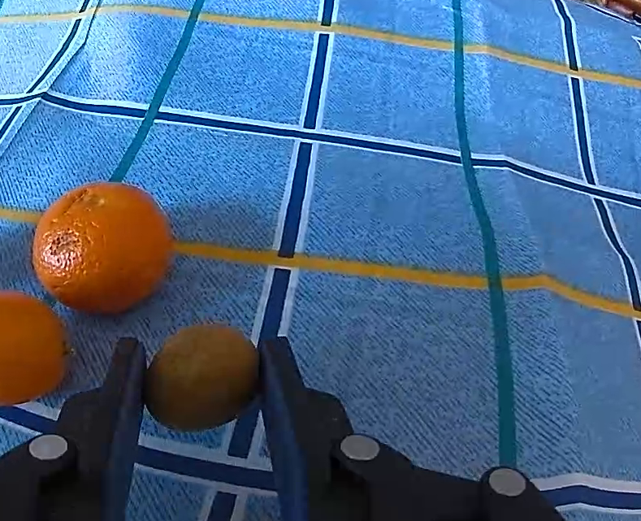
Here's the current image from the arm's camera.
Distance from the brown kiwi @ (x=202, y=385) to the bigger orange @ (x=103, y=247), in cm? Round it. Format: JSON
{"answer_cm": 6}
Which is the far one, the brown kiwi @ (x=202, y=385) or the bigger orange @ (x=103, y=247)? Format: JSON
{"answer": "bigger orange"}
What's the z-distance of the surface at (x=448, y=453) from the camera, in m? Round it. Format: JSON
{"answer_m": 0.13}
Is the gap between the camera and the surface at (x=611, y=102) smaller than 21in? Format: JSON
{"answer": true}
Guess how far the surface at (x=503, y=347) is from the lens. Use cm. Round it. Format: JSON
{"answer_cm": 16}
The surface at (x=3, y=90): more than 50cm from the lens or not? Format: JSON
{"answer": false}
